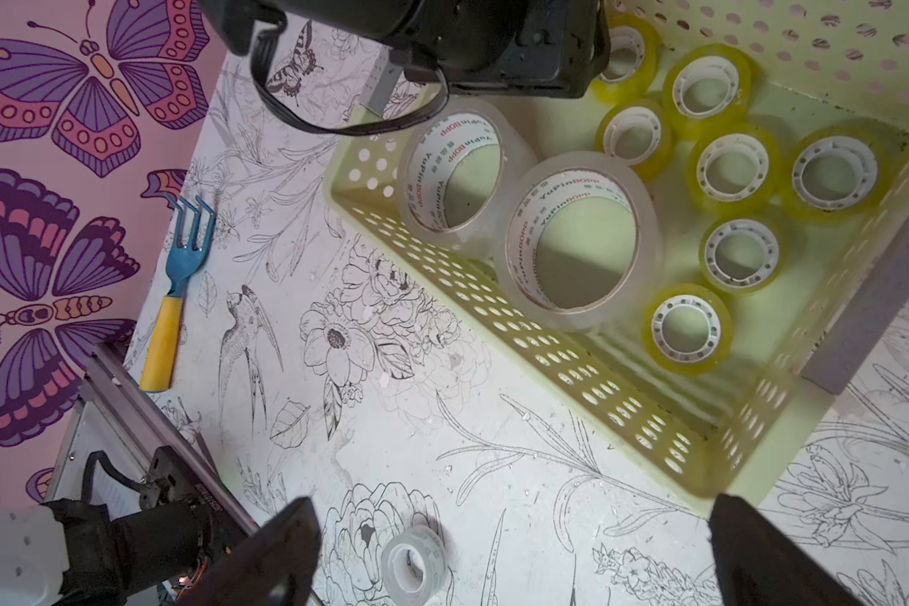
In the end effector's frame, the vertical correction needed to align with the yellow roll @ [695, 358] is 4.8 cm down.
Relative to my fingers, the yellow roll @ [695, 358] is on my right.
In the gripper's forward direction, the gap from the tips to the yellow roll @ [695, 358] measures 13.0 cm.
